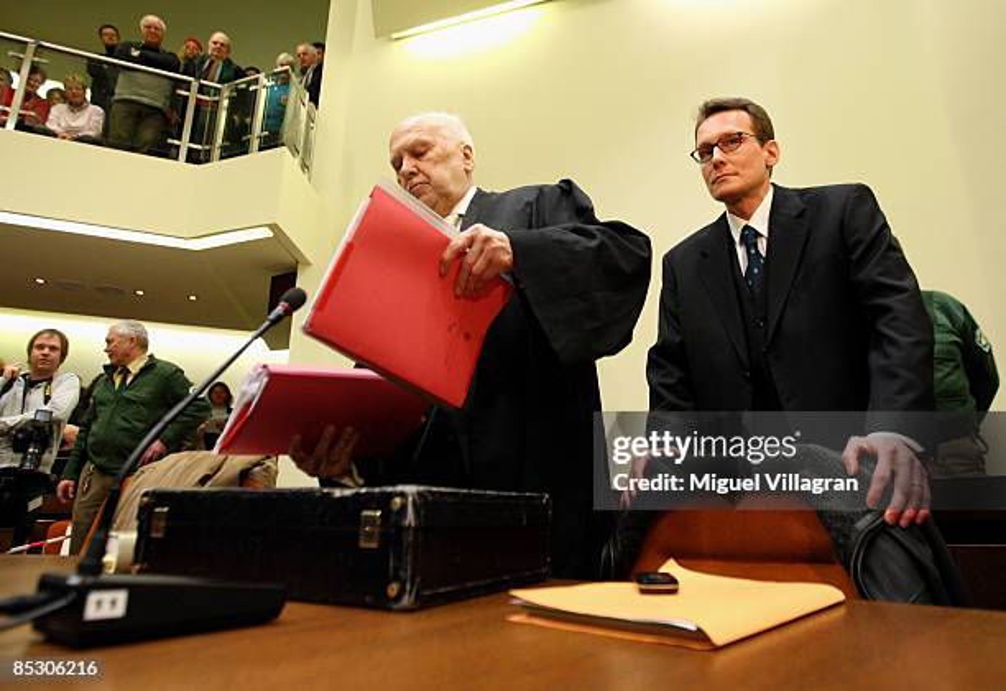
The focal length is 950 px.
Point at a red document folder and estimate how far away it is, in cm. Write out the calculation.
Pixel: (403, 300)
Edge pixels: (357, 213), (461, 405)
Size in pixels = sqrt((461 - 357)**2 + (405 - 213)**2) = 218 px
Real size ~ 32.6 cm
Distance = focal length * real size / size in pixels = 950 * 32.6 / 218 = 142.1 cm
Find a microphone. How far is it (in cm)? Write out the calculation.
Pixel: (153, 594)
Edge pixels: (101, 644), (304, 295)
Size in pixels = sqrt((304 - 101)**2 + (644 - 295)**2) = 404 px
Real size ~ 40.0 cm
Distance = focal length * real size / size in pixels = 950 * 40.0 / 404 = 94.1 cm
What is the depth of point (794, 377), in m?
2.11
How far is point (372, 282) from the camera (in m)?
1.39
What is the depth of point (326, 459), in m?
1.70
